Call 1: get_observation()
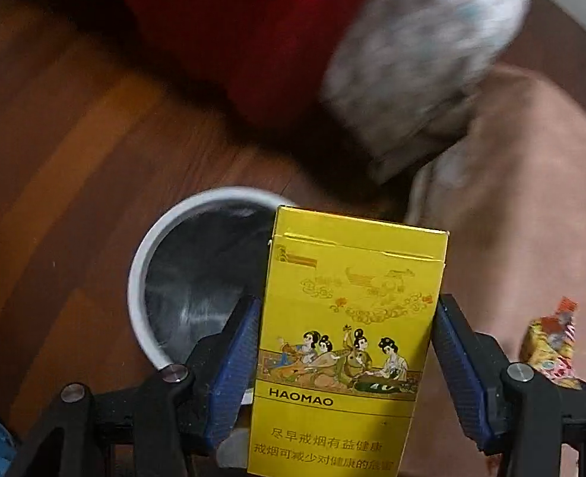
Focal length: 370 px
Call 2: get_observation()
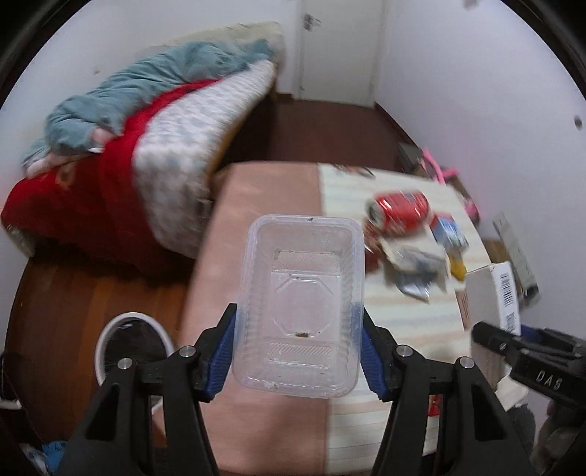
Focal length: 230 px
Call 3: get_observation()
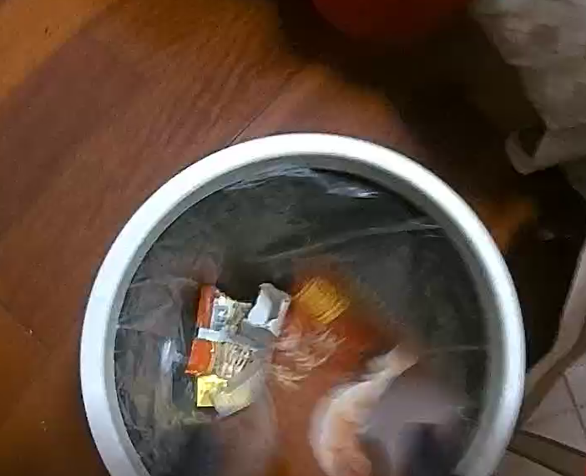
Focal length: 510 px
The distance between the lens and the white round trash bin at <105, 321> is 0.237 m.
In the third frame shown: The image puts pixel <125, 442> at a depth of 0.232 m.
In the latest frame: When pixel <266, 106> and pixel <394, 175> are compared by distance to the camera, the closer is pixel <394, 175>.
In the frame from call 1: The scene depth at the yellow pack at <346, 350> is 0.109 m.
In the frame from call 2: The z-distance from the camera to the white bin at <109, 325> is 0.383 m.
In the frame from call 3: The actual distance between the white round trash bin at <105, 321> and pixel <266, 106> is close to 0.393 m.
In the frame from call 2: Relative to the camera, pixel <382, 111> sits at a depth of 1.886 m.
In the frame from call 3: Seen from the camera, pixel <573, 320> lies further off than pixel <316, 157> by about 0.136 m.
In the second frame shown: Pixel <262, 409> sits 0.206 m from the camera.
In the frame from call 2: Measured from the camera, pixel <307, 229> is 0.125 m away.
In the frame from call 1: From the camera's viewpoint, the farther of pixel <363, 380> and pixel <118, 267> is pixel <118, 267>.
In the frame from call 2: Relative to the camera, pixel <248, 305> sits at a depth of 0.111 m.
